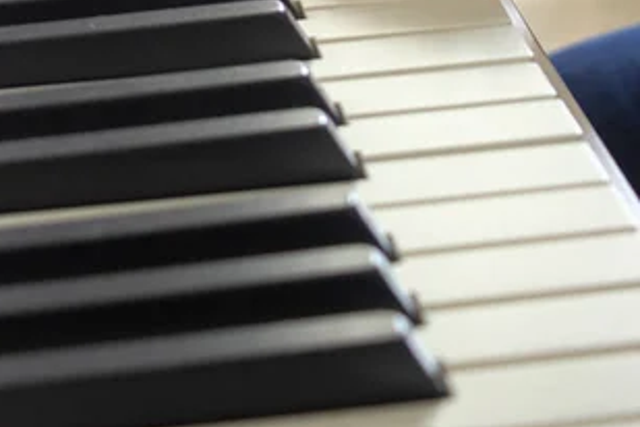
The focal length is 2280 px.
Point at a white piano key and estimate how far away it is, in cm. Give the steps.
Position in the image: (481, 173)
Edge pixels: (357, 187), (599, 160)
Apparent size = √((599 - 357)² + (187 - 160)²) = 244 px
Real size ≈ 4.9 cm
Depth = focal length · real size / apparent size = 2280 · 4.9 / 244 = 45.8 cm
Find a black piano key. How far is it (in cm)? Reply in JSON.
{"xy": [187, 380], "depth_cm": 40.5}
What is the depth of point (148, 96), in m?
0.462
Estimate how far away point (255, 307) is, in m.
0.419
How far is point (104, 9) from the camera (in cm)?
49.3
